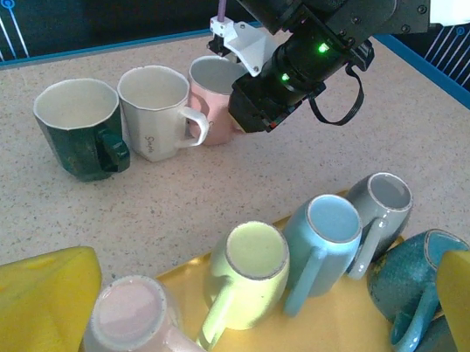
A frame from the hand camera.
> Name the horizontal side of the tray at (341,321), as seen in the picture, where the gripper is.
left
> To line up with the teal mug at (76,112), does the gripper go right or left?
left
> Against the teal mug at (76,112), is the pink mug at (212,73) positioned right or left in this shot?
right
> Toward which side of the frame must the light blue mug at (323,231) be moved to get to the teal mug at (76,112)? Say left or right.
left
